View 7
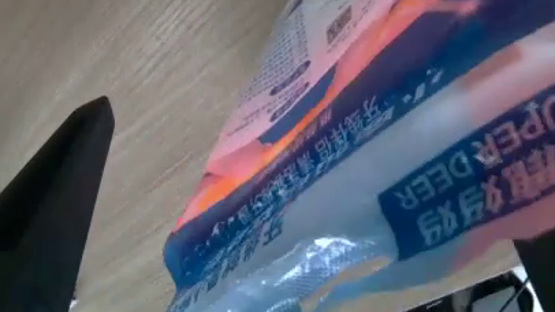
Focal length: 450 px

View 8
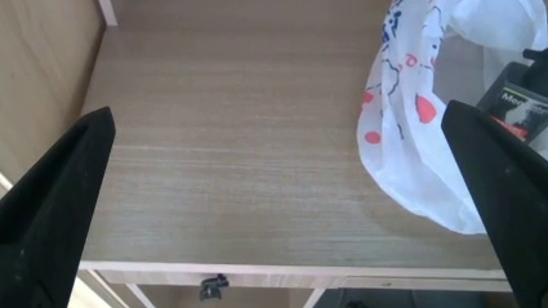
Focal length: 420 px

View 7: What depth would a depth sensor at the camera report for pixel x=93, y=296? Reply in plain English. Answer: The camera is 36.4 cm from pixel x=93, y=296.
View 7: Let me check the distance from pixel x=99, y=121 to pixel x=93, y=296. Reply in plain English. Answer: Roughly 30.1 cm in a straight line.
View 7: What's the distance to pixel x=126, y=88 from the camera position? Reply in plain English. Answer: The depth is 27.8 cm.
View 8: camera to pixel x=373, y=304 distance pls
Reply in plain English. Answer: That's 107.8 cm.
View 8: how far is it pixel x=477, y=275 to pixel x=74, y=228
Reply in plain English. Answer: approx 41.9 cm
